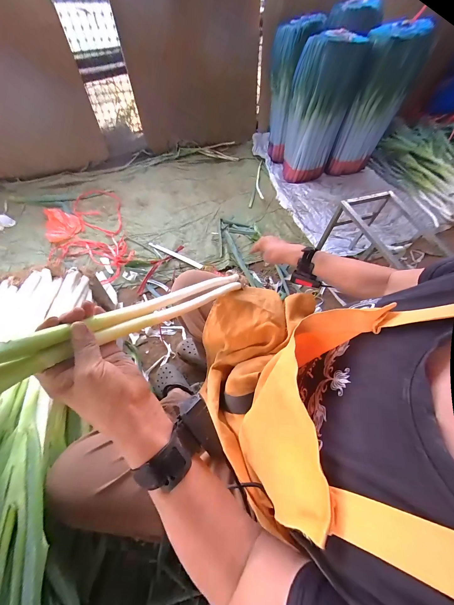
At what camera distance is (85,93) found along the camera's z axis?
142.6 centimetres

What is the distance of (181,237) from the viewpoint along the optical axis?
4.141ft

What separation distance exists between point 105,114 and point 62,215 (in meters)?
0.839

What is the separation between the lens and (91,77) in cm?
148.1

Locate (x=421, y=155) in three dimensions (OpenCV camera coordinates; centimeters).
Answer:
(127.8, -96.5, 156.2)

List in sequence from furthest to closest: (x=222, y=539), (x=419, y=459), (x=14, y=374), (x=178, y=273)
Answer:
1. (x=178, y=273)
2. (x=222, y=539)
3. (x=14, y=374)
4. (x=419, y=459)

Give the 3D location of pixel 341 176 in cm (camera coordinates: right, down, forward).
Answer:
(76.6, -84.5, 159.2)

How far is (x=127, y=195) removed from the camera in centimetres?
145.7

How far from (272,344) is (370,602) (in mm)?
335

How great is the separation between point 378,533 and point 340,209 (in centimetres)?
99.5

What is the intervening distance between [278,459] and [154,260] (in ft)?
3.571

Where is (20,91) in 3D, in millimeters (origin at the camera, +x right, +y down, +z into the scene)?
(-1124, -1150, 1296)

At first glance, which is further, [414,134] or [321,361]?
[414,134]

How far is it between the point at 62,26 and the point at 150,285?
153.8cm

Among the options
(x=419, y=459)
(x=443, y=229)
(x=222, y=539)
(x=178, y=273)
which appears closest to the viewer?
(x=419, y=459)

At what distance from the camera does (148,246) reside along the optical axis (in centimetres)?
122.7

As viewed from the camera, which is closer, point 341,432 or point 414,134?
point 341,432

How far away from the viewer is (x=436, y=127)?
1.719m

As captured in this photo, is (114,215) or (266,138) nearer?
(114,215)

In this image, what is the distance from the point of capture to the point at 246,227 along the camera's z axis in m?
1.285

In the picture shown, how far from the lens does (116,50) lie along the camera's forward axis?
4.562 ft

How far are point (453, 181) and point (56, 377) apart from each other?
6.998 feet

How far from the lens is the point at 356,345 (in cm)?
23.3
